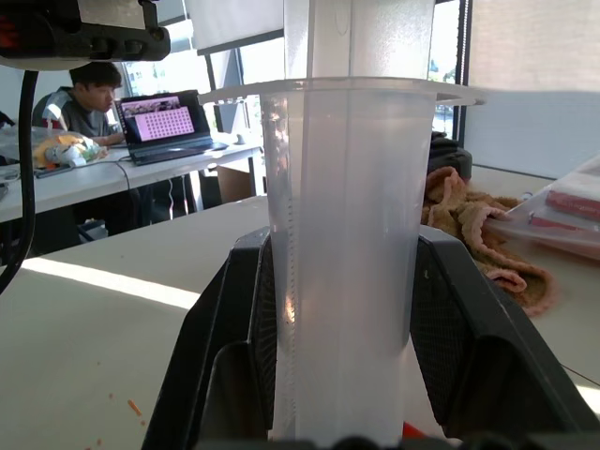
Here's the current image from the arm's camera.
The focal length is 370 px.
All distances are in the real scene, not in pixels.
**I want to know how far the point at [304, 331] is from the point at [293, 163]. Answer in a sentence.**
The point at [304, 331] and the point at [293, 163] are 3.7 cm apart.

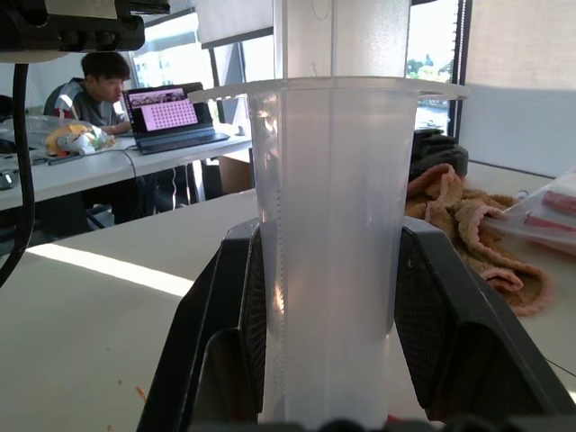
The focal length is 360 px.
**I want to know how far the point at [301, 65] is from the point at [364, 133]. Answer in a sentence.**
The point at [301, 65] and the point at [364, 133] are 2.1 cm apart.

